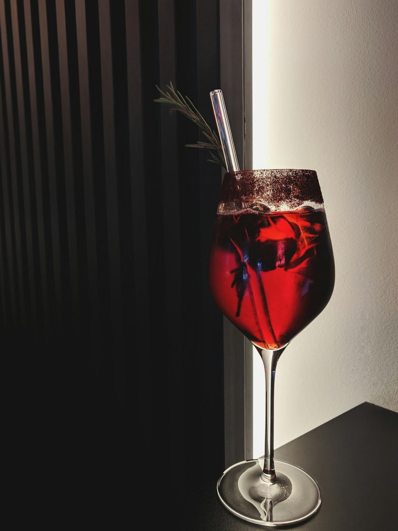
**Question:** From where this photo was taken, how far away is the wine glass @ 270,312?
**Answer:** 41.8 cm from the camera.

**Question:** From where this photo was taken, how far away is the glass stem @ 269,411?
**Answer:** 43.3 cm from the camera.

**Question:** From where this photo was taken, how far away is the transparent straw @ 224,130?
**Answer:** 46.5 cm from the camera.

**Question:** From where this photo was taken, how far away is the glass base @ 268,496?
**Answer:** 42.7 cm from the camera.

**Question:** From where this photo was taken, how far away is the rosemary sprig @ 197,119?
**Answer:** 51.2 cm from the camera.

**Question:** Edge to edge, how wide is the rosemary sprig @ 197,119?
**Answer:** That'd be about 2.6 cm.

